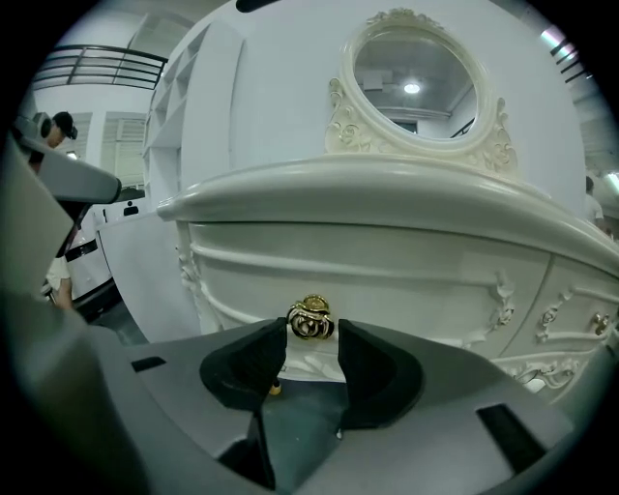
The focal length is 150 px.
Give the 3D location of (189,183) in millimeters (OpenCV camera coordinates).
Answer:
(-499, -270, 458)

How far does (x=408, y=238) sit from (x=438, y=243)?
0.068ft

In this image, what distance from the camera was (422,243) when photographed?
0.249 ft

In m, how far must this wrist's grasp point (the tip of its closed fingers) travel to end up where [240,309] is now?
0.056

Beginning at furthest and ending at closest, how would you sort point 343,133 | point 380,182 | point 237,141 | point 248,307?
1. point 237,141
2. point 343,133
3. point 248,307
4. point 380,182

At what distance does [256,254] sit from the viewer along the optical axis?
0.100 meters

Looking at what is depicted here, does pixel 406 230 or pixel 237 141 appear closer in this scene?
pixel 406 230

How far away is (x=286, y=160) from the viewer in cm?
51.4

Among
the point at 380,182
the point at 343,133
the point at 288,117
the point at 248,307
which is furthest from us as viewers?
the point at 288,117

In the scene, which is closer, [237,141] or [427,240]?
[427,240]

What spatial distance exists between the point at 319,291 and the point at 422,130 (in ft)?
1.841

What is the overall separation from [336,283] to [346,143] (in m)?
0.468

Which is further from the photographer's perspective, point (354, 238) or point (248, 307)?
point (248, 307)

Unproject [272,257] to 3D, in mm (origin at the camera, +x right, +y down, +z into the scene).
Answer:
(-28, 5, 99)

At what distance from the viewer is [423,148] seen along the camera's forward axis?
313mm

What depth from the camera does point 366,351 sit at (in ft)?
0.213

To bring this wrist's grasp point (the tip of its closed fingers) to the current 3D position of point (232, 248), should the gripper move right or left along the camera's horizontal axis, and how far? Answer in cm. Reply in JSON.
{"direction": "left", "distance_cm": 5.4}

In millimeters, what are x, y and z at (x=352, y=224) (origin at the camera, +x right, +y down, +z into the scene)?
(23, -14, 82)

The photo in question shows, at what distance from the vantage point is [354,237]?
0.277 feet

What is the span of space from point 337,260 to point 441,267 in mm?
70

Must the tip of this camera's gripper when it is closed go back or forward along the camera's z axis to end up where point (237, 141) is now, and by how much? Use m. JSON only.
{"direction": "forward", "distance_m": 0.460}

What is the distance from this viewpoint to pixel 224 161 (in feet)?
1.919

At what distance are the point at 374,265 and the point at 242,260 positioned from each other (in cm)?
9.2

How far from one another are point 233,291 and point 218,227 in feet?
0.175

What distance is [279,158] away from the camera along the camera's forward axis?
52.4 centimetres

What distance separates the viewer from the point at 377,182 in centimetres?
6.3

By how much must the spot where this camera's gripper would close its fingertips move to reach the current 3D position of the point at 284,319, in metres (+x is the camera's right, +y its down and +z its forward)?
(-0.013, -0.004, -0.010)
